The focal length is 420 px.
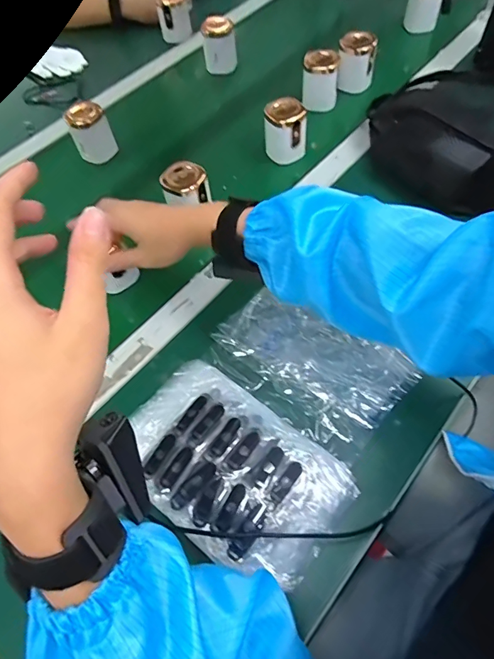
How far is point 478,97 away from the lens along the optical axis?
62.6 centimetres

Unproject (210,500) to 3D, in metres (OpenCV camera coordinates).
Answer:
(-0.032, 0.151, 0.373)

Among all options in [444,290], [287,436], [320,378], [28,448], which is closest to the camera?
[28,448]

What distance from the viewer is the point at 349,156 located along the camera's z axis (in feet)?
2.10

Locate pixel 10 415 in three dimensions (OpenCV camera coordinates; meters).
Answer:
(-0.106, 0.038, 0.189)

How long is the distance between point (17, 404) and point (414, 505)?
49.5 cm

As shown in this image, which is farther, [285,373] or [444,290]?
[285,373]

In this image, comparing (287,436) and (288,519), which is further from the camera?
(287,436)

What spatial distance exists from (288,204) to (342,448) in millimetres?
237

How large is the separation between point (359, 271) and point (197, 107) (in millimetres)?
886

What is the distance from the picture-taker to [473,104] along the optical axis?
2.061 ft

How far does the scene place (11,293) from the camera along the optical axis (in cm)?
20.0

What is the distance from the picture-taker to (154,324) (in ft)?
1.70

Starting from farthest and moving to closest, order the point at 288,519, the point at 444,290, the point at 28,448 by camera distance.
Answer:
the point at 288,519 > the point at 444,290 > the point at 28,448

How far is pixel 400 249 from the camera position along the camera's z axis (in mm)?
328

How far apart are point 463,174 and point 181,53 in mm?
604

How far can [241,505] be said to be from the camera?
1.199 feet

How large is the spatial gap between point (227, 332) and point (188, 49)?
2.096 ft

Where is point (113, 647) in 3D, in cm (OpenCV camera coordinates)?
(-6.5, 15.6, 20.7)

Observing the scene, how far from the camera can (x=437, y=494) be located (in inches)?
19.92

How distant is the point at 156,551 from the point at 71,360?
0.407ft

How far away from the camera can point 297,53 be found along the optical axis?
3.320 feet
